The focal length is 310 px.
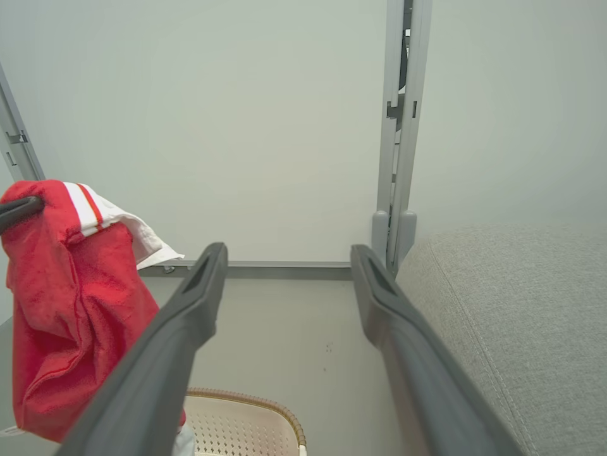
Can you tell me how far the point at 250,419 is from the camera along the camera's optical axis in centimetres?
45.8

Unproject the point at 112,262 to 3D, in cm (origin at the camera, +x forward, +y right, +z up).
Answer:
(19.1, -12.4, -2.3)

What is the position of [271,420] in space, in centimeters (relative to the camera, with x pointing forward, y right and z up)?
(44.6, -4.7, -28.0)

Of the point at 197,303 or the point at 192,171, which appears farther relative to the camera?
the point at 192,171

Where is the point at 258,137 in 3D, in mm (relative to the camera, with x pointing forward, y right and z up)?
(748, -110, 221)

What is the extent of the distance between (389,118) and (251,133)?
320mm

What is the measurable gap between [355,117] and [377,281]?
0.685m

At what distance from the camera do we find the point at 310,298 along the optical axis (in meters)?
0.868

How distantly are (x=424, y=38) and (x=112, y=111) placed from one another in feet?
2.420

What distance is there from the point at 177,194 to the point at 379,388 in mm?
677

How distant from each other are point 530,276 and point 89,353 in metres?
0.432

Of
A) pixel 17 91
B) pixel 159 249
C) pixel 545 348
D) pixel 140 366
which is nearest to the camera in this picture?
pixel 140 366

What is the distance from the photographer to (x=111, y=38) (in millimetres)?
659

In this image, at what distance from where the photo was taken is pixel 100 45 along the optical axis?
66.7 cm

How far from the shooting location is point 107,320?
185mm

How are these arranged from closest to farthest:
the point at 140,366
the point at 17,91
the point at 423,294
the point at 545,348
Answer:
1. the point at 140,366
2. the point at 545,348
3. the point at 423,294
4. the point at 17,91

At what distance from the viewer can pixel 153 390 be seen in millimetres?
58

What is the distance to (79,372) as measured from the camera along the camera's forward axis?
183mm

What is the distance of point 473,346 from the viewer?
0.319 meters

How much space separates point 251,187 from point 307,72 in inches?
12.02

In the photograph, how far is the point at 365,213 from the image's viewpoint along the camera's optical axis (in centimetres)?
81.9

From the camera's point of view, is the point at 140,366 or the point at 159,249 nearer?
the point at 140,366
